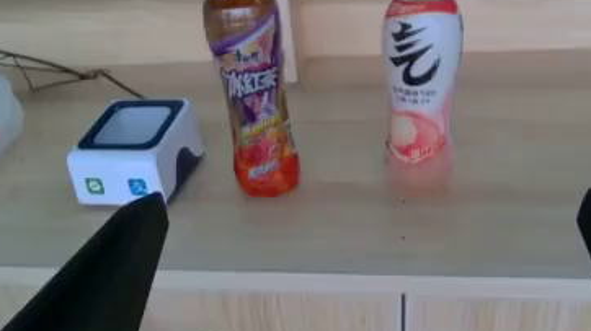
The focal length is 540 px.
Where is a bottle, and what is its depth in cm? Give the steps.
Pixel: (239, 8)
Opposite edges: (221, 74), (280, 66)
Apparent size = sqrt((280 - 221)^2 + (74 - 66)^2) = 60 px
True size: about 5.0 cm
Depth = focal length * true size / apparent size = 540 * 5.0 / 60 = 45.0 cm
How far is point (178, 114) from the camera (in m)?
0.540
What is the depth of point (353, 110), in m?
0.659
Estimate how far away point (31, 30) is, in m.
0.853
